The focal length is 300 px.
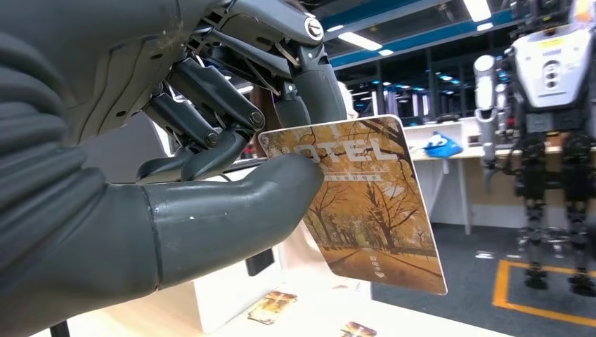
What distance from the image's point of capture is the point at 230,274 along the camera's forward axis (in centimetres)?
51.4

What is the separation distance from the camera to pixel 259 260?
1.436 ft
